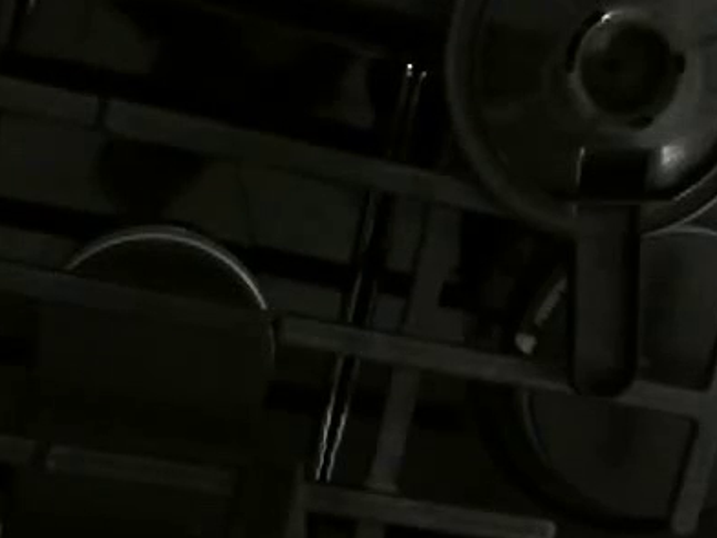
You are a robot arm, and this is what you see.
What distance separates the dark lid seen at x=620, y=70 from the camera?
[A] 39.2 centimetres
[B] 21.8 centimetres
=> [A] 39.2 centimetres
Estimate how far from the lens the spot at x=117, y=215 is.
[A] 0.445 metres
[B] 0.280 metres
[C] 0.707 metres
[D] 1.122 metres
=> [A] 0.445 metres
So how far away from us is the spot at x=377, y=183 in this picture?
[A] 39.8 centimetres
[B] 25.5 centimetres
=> [A] 39.8 centimetres
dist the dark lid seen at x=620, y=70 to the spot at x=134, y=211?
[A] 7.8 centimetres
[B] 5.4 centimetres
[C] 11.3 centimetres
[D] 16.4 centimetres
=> [D] 16.4 centimetres
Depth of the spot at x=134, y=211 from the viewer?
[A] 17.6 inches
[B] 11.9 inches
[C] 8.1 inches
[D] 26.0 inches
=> [A] 17.6 inches
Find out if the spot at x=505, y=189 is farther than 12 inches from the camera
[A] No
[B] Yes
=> [B] Yes
